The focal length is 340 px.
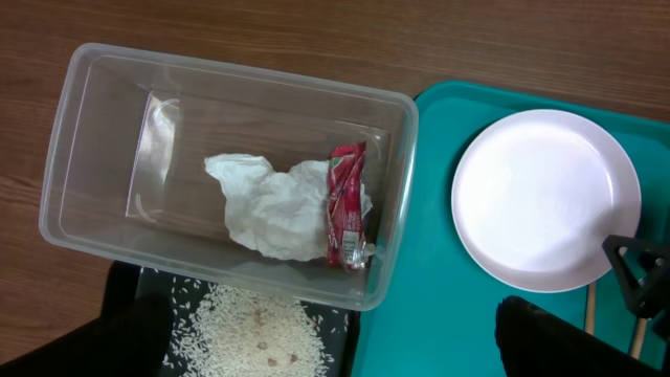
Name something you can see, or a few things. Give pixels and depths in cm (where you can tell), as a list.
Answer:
- crumpled napkin (266,204): 35.3 cm
- clear tub (94,136)

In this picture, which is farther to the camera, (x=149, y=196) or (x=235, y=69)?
(x=149, y=196)

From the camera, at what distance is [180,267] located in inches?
11.72

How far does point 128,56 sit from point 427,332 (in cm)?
40.5

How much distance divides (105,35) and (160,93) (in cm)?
10.7

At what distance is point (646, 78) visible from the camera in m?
0.36

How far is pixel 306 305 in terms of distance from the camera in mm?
379

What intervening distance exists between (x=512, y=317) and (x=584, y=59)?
1.317ft

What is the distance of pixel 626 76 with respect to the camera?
1.199ft

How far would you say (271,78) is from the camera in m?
0.30

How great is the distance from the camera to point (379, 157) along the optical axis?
379 mm

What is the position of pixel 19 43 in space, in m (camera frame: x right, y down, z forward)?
(-0.391, -0.178, 0.416)

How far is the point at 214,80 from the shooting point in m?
0.33

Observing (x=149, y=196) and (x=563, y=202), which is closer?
(x=563, y=202)

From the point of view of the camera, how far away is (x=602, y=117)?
35.8 cm

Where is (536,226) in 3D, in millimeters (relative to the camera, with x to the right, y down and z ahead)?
(215, 41, 363)

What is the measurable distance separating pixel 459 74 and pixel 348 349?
0.33 metres

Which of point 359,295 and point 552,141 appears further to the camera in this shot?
point 552,141
